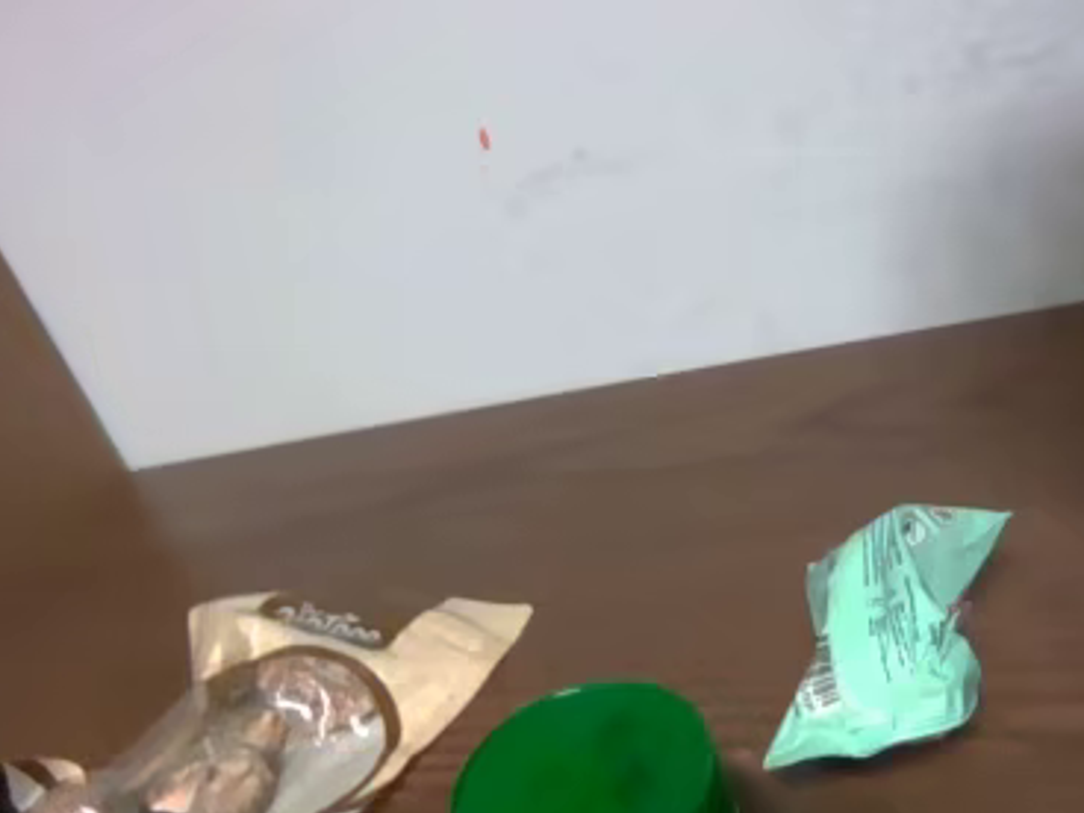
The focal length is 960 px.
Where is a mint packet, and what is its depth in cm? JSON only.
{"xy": [888, 687], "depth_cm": 29.3}
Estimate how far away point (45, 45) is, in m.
0.565
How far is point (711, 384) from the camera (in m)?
0.609
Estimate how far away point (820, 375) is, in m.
0.579
